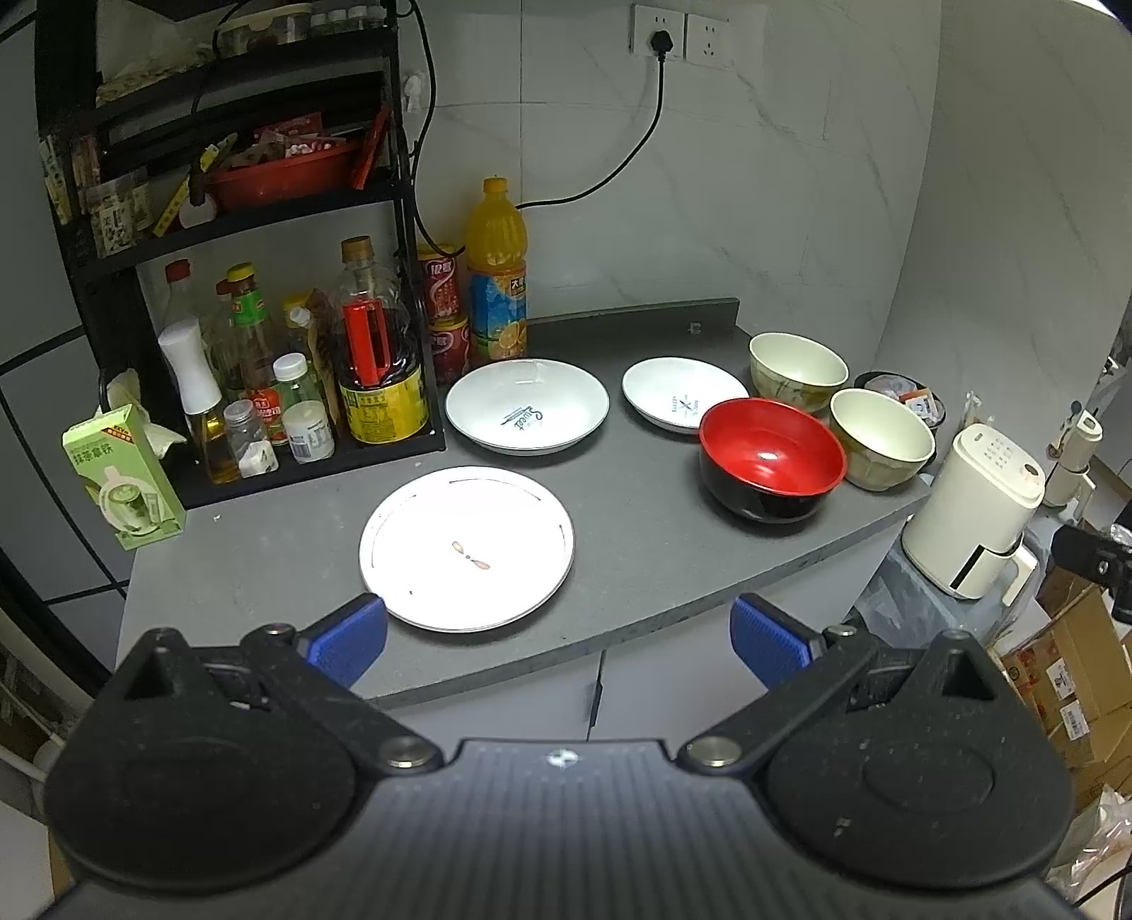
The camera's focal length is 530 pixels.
If a box is put right beside the cream electric kettle on its right-hand side in the picture, is it horizontally closer to the tall orange juice bottle seen at (498, 275) than the cream electric kettle is? no
Suppose a fan blew on the cream electric kettle from the side that faces away from the centre of the picture. Which way would it get pushed, right or left? left
